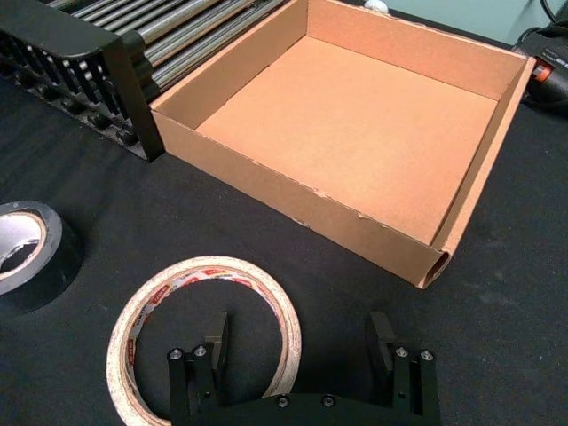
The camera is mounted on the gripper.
[request] Judging from the image, how far is the spot at pixel (348, 225) from the spot at pixel (275, 56)?
(A) 39 centimetres
(B) 20 centimetres
[reply] B
[request] Can you tell how far the spot at pixel (232, 29) is from the camera?
(A) 18 centimetres
(B) 26 centimetres
(C) 39 centimetres
[reply] B
[request] how far the spot at pixel (287, 99) from the spot at pixel (43, 243)
(A) 20 centimetres
(B) 6 centimetres
(C) 11 centimetres
(D) 35 centimetres
[reply] A
[request] How far away does the spot at pixel (348, 225) sit from the point where this was shot?
(A) 19 centimetres
(B) 9 centimetres
[reply] A
[request] how much further is the spot at pixel (426, 170) than the spot at pixel (43, 243) from the cam
(A) 2 centimetres
(B) 6 centimetres
(C) 1 centimetre
(D) 4 centimetres
[reply] B
[request] What's the camera depth reading for the spot at pixel (275, 56)?
(A) 31 centimetres
(B) 4 centimetres
(C) 16 centimetres
(D) 8 centimetres
[reply] A
